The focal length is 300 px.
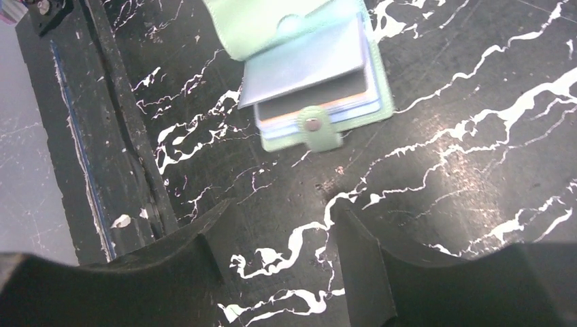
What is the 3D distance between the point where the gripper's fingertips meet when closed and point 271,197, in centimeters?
9.4

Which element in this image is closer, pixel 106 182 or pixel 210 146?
pixel 210 146

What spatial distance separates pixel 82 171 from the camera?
339mm

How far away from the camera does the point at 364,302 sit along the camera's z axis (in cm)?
9.4

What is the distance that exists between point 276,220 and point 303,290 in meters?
0.057

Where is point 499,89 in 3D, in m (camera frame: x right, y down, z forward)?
(0.131, -0.048, 0.182)

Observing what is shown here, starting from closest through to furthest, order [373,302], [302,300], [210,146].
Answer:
1. [373,302]
2. [302,300]
3. [210,146]

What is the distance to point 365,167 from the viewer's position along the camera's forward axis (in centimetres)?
21.3

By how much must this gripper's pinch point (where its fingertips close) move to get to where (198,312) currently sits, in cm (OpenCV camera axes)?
(-2.5, 2.4, -6.4)

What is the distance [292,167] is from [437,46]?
0.132m

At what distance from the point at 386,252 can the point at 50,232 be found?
430 millimetres

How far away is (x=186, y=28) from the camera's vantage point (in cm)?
28.7

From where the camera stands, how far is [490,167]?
18.2cm

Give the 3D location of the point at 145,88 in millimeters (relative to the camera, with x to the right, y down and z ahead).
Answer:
(-150, -82, 307)

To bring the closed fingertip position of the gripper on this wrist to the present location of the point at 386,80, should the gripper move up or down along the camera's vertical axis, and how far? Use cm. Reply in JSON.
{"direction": "up", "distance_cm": 7.9}

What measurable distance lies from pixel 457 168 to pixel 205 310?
172 millimetres

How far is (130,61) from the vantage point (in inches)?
12.52

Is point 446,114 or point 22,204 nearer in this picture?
point 446,114

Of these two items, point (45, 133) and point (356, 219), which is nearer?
point (356, 219)

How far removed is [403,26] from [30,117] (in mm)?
465

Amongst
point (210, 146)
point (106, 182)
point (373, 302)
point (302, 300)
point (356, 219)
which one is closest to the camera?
point (373, 302)

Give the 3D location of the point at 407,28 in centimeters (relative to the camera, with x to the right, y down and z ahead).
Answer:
(8.3, -9.7, 20.5)

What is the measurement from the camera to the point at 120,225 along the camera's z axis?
31.5cm

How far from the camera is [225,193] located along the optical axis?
0.853 ft

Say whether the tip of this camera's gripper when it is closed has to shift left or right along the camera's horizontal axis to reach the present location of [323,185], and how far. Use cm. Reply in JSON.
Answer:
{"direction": "right", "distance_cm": 2.8}

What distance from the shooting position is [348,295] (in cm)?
11.7

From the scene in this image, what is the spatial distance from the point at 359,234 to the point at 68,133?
0.393 m
